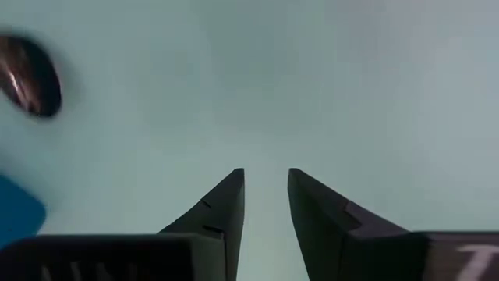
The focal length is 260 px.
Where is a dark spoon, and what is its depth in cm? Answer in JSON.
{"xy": [30, 86], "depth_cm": 14.8}
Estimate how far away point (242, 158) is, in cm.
19.9
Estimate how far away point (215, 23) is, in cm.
15.9
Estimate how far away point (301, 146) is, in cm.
20.0
